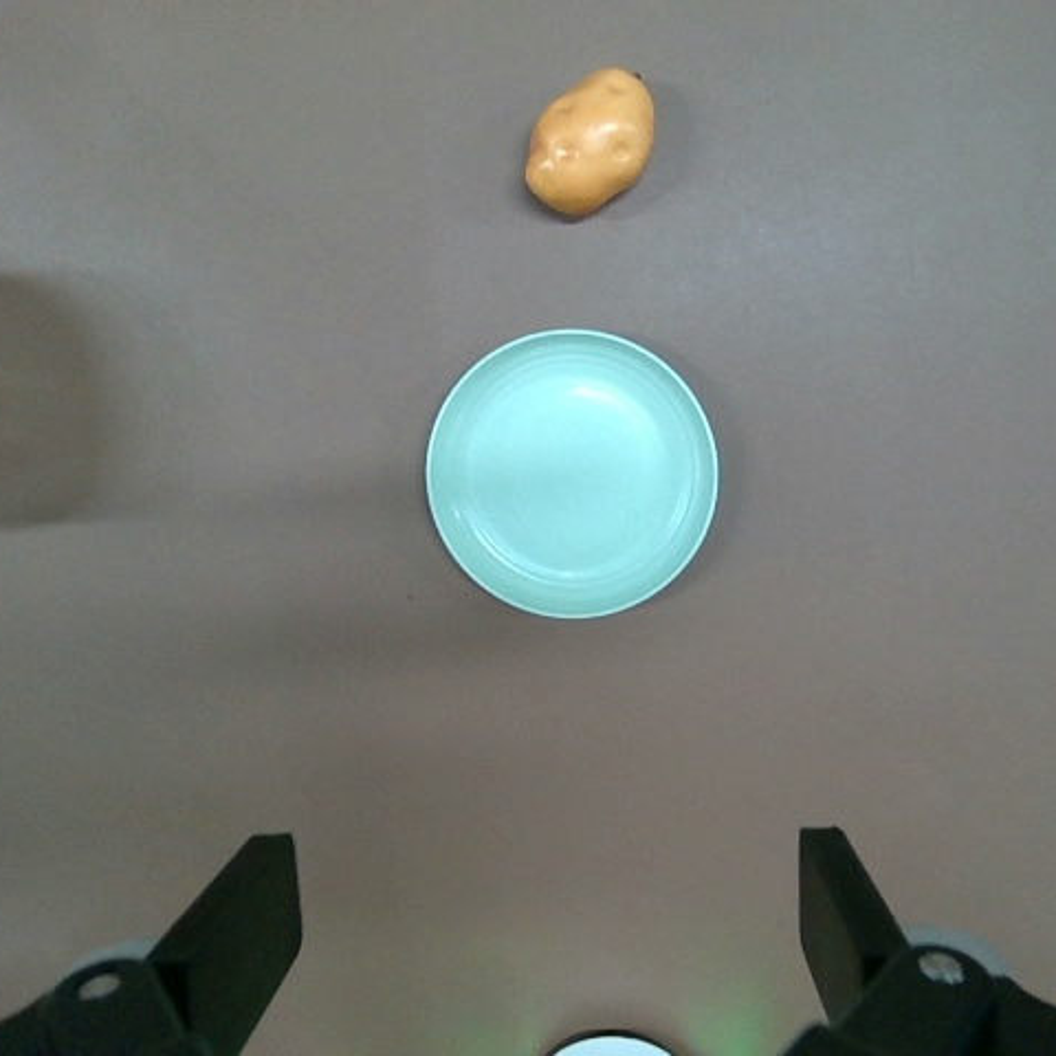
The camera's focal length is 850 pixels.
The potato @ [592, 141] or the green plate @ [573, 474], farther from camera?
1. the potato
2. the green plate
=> 2
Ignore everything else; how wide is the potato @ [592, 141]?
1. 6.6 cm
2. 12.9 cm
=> 1
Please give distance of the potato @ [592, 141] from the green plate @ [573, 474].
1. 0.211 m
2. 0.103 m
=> 1
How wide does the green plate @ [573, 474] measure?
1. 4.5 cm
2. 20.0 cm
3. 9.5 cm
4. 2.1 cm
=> 2
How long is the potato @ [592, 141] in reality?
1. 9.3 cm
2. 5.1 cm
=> 1
